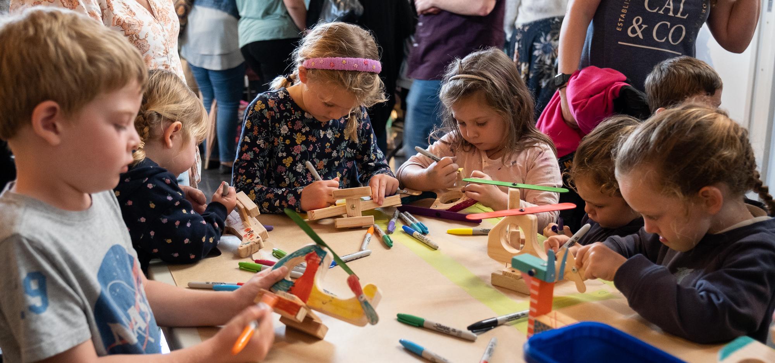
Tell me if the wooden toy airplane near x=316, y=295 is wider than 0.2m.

No.

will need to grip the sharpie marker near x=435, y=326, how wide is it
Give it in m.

0.01m.

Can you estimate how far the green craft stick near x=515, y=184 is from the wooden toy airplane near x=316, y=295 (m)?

0.51m.

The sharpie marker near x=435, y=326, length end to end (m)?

0.12m.

